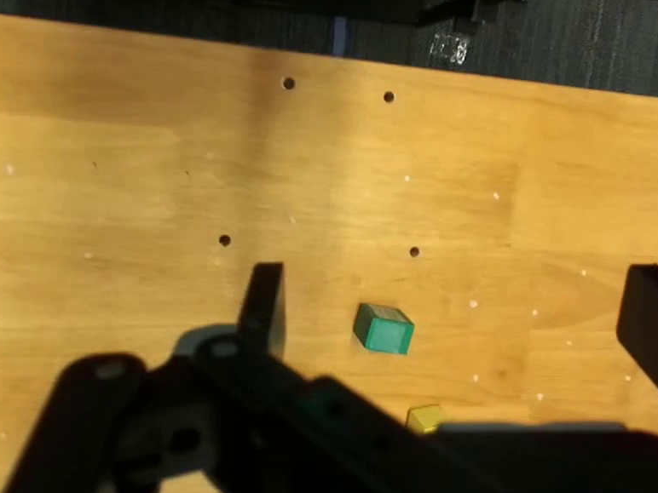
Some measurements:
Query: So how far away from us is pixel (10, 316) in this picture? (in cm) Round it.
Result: 49 centimeters
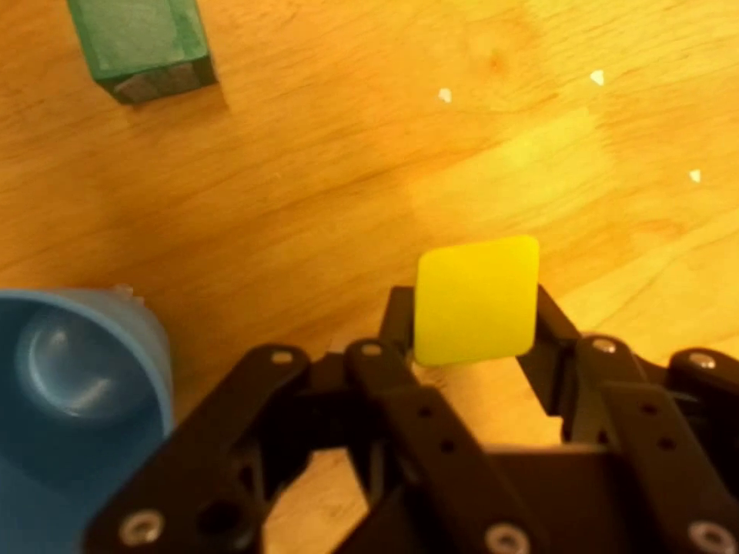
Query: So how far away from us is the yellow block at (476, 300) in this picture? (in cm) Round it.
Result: 14 centimeters
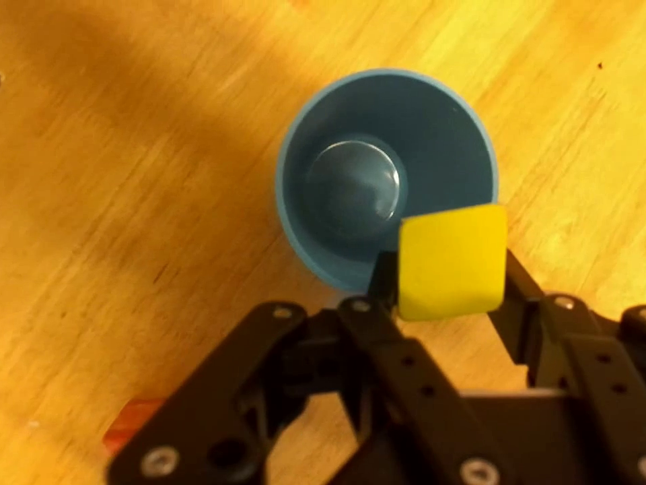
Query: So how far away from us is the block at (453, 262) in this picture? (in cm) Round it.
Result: 13 centimeters
